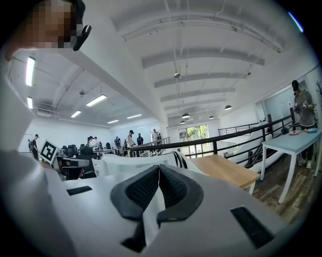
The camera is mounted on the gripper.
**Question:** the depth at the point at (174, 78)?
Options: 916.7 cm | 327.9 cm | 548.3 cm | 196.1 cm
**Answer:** 327.9 cm

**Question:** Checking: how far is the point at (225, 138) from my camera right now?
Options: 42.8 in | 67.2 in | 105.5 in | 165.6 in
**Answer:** 42.8 in

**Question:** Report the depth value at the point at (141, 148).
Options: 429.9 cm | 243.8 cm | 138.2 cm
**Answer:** 138.2 cm

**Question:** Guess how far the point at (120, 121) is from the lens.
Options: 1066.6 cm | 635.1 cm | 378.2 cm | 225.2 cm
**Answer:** 635.1 cm

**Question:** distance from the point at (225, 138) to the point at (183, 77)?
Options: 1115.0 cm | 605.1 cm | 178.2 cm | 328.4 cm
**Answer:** 328.4 cm

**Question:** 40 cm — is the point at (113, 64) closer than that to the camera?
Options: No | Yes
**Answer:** No

